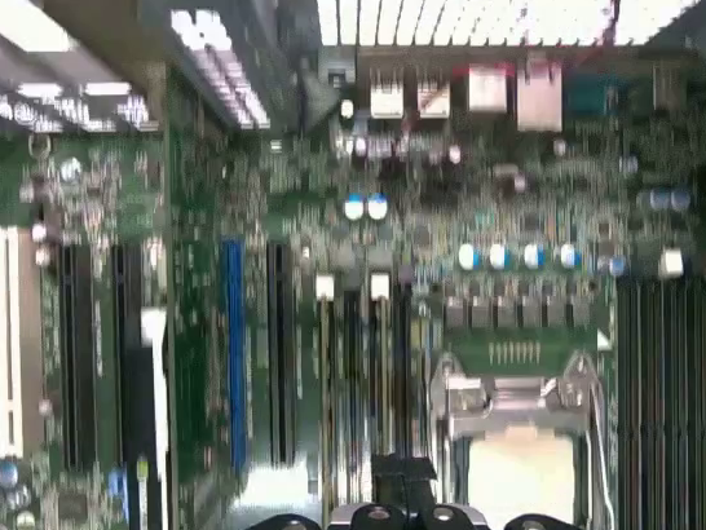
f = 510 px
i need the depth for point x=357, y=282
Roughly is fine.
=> 21 cm.
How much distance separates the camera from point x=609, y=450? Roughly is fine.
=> 21 cm.
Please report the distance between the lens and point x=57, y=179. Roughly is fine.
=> 21 cm.
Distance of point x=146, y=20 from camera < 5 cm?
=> No.
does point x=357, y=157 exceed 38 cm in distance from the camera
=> No.
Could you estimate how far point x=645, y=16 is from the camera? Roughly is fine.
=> 16 cm.
